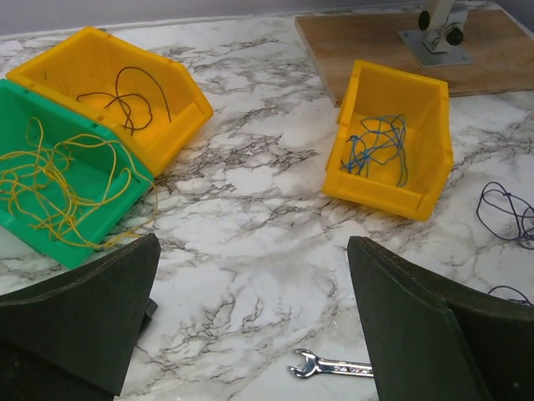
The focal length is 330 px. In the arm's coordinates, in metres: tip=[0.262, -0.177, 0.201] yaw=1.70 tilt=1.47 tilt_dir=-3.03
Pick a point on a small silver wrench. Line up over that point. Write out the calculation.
Small silver wrench: pixel (315, 365)
Spot straight below the gripper: (241, 337)
Offset right in the image: about 0.067 m
Offset up in the image: about -0.024 m
Image right, in the arm's axes = (cos(yaw), sin(yaw)) = (cos(1.70), sin(1.70)) = (-0.129, 0.992)
Image up, in the arm's axes = (-sin(yaw), cos(yaw)) = (-0.992, -0.129)
Move = offset right * image right + offset up * image up = 0.067 * (-0.129, 0.992) + (-0.024) * (-0.992, -0.129) = (0.015, 0.070) m
Goal = tip + move = (0.262, -0.177) + (0.015, 0.070) = (0.277, -0.107) m
Length of the move = sqrt(0.015^2 + 0.070^2) = 0.072 m
Already lined up (within 0.02 m)? 0.072 >= 0.02, so no
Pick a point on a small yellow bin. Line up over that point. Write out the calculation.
Small yellow bin: pixel (84, 64)
Spot straight below the gripper: (241, 337)
Offset right in the image: about -0.211 m
Offset up in the image: about 0.304 m
Image right, in the arm's axes = (cos(yaw), sin(yaw)) = (cos(1.70), sin(1.70)) = (-0.129, 0.992)
Image up, in the arm's axes = (-sin(yaw), cos(yaw)) = (-0.992, -0.129)
Move = offset right * image right + offset up * image up = -0.211 * (-0.129, 0.992) + 0.304 * (-0.992, -0.129) = (-0.274, -0.249) m
Goal = tip + move = (0.262, -0.177) + (-0.274, -0.249) = (-0.012, -0.426) m
Length of the move = sqrt((-0.274)^2 + (-0.249)^2) = 0.370 m
Already lined up (within 0.02 m)? 0.370 >= 0.02, so no
